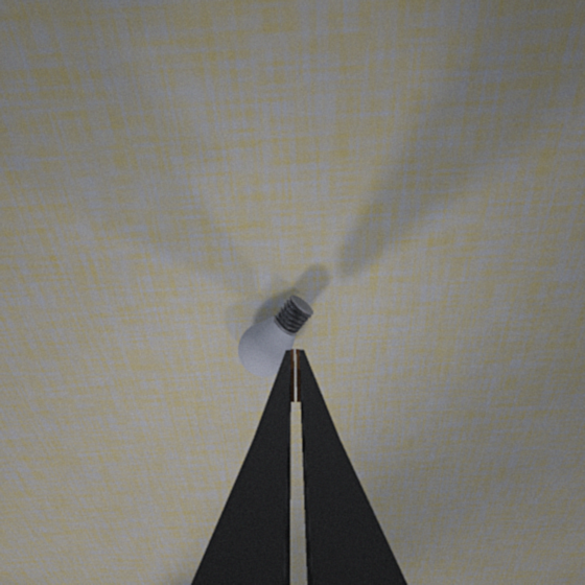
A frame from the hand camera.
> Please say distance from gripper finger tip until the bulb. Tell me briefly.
Distance from the fingertips to the bulb: 1.0 inches.
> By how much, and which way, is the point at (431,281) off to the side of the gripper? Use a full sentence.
The lateral offset of the point at (431,281) from the gripper fingertips is 3.4 inches right.
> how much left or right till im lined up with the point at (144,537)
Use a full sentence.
Relative to the jaws, the side-to-side position of the point at (144,537) is 5.6 inches left.
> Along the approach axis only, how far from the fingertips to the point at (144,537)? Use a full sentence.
The fingertips would draw level with the point at (144,537) after a forward move of 2.4 inches.
